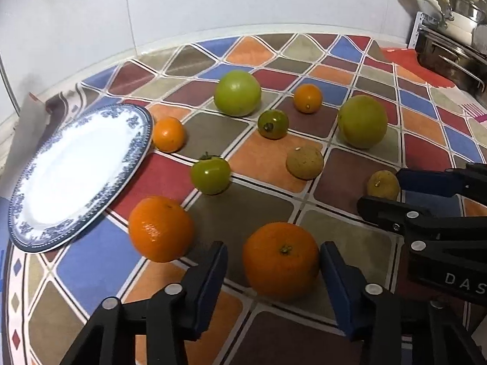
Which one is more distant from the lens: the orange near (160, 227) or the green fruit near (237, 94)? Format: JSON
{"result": "green fruit"}
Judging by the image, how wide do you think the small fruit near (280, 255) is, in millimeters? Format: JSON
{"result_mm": 38}
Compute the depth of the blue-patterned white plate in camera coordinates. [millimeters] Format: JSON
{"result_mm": 181}
